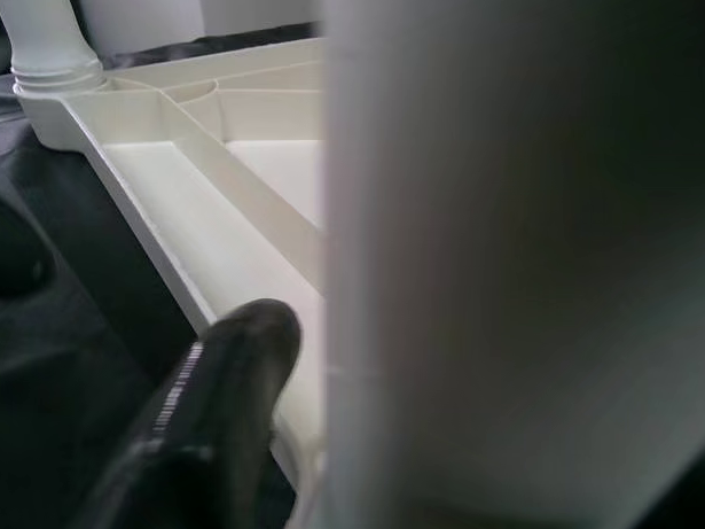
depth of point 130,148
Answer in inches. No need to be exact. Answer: Maybe 10 in.
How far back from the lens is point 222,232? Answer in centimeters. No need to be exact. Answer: 20 cm, roughly.
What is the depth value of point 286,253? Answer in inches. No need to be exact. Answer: Point 286,253 sits about 7 in away.
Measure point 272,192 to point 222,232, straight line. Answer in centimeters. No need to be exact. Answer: About 4 cm, straight-line.
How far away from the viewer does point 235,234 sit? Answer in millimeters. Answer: The camera is 194 mm from point 235,234.
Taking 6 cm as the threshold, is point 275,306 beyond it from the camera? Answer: yes
